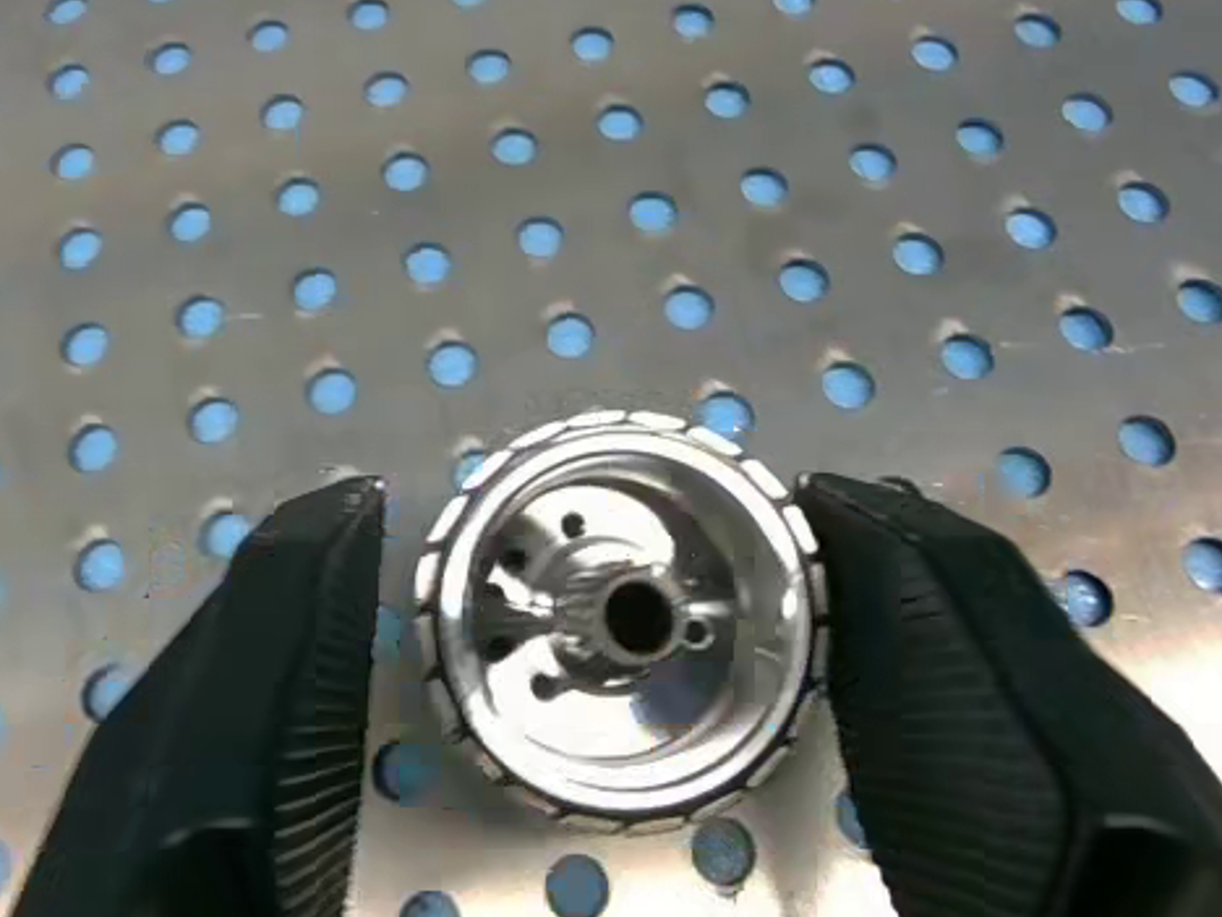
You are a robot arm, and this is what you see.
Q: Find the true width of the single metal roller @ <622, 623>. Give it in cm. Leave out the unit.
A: 3.6
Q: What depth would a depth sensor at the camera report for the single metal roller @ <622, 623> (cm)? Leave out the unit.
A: 9.3
